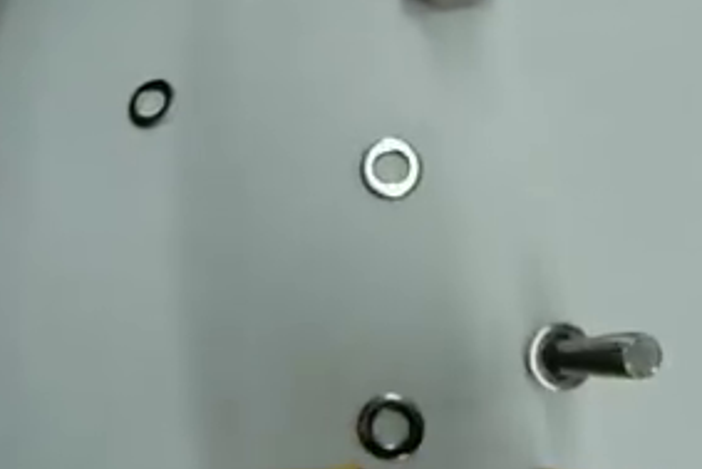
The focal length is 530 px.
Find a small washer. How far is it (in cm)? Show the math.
Pixel: (385, 403)
Edge pixels: (358, 426), (422, 426)
Apparent size = 422 - 358 = 64 px
True size ~ 1.8 cm
Depth = focal length * true size / apparent size = 530 * 1.8 / 64 = 14.9 cm
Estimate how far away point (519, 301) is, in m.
0.15
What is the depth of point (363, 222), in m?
0.16
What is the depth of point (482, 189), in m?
0.16
